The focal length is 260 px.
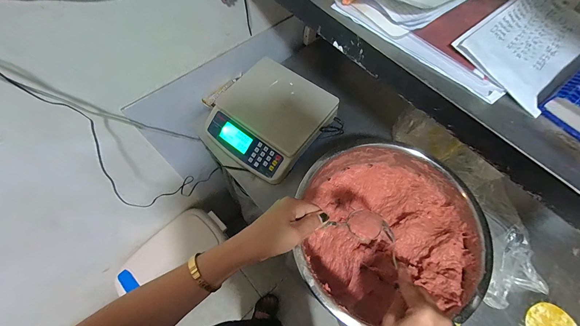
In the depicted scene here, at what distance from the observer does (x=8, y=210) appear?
0.491m

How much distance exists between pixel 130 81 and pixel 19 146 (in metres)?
0.213

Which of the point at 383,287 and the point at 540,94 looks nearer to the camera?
the point at 540,94

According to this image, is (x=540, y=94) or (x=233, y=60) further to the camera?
(x=233, y=60)

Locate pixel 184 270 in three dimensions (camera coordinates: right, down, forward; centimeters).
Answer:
(-12.2, 12.6, 30.3)

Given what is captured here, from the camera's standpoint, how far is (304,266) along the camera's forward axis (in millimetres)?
365

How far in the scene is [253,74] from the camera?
57.8 cm

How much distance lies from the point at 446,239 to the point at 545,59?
265 millimetres

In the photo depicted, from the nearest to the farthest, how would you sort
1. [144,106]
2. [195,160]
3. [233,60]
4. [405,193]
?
[405,193] < [144,106] < [233,60] < [195,160]

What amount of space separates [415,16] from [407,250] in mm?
347

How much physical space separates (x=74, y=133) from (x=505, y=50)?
0.666 m

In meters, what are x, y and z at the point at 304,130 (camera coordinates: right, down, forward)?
(0.028, -0.066, 0.524)

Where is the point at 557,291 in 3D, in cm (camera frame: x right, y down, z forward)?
(47.1, 22.6, 45.8)

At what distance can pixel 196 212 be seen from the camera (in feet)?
2.971

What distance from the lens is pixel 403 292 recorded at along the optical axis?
0.307 meters

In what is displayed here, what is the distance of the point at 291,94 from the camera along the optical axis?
562 millimetres

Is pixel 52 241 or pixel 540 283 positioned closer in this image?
pixel 540 283

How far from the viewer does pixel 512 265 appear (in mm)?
436

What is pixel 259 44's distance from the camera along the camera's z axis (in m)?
0.611

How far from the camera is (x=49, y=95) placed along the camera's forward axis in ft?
1.346

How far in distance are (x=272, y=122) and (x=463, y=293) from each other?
424mm

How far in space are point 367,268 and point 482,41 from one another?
33.8cm

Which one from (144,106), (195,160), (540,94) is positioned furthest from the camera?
(195,160)
